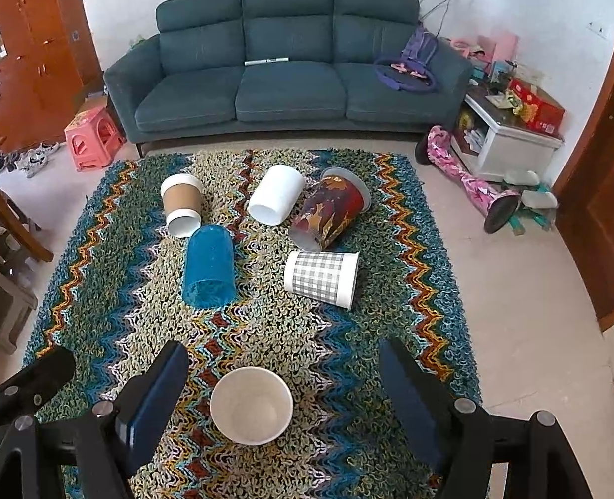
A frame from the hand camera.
Q: Using depth, how far is the pink stool at [94, 138] from the dark teal sofa at [281, 81]? I need it in inches. A rough figure will do.
A: 46
Q: how much behind the zigzag rug at [92, 270] is the pink stool at [94, 138]
I need it in inches. A rough figure will do.
A: 41
Q: What's the range from the camera to pixel [181, 404]? I need it in inches. A rough figure will do.
A: 12
Q: Estimate the distance from the camera to the brown-sleeved cup at [181, 205]. I need it in inches. A rough figure will do.
A: 16
Q: Let me know the depth of the checked cup at [321, 280]. I need it in inches. A rough figure will do.
A: 14
Q: I want to know how far the red patterned cup at [328, 212] is from the camera. I need it in inches. A rough figure will do.
A: 16
Q: Which is closer: the blue cup at [209, 267], pixel [67, 55]?
A: blue cup at [209, 267]
